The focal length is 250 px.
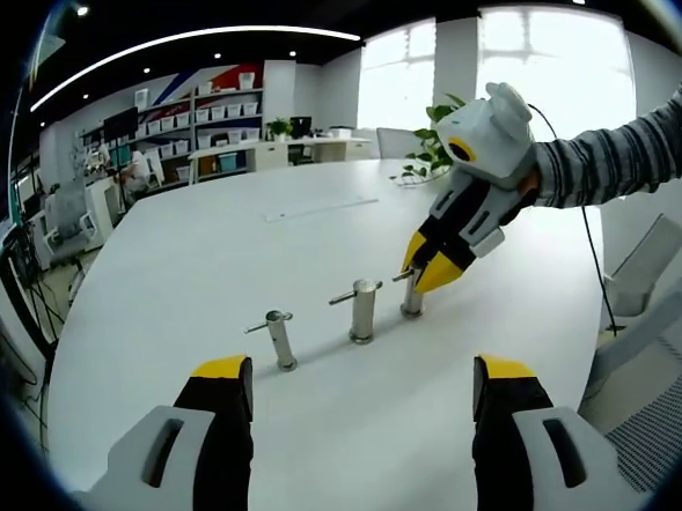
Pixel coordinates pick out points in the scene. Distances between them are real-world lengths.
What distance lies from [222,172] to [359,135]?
8.385 ft

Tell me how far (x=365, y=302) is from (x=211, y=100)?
5.436 m

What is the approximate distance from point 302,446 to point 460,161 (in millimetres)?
267

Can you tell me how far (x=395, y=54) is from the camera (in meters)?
2.774

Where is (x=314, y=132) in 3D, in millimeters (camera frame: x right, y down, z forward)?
(-447, -1960, 3543)

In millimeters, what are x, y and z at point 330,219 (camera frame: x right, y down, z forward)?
(-22, -76, 507)

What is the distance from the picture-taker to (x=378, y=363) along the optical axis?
20.7 centimetres

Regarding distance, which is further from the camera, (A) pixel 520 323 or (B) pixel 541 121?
(B) pixel 541 121

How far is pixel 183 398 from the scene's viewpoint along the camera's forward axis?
0.210ft

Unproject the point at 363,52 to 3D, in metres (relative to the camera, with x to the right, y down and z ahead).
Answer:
(0.329, -3.704, 3.317)

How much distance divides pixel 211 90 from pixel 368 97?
3.172 metres

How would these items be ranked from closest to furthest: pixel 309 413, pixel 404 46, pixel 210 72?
pixel 309 413, pixel 404 46, pixel 210 72

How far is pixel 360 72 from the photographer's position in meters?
3.532

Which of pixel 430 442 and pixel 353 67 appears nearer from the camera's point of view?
pixel 430 442

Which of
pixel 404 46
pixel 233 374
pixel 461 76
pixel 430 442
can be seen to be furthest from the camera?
pixel 404 46

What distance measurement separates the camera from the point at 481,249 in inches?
7.32

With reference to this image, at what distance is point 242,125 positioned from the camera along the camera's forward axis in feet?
13.713

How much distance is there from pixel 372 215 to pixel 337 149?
3066 millimetres

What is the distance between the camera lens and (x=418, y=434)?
0.143 m

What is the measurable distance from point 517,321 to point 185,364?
1.230 feet

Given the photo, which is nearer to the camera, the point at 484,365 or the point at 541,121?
the point at 484,365

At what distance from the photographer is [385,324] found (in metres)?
0.251

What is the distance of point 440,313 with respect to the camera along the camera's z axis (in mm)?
262
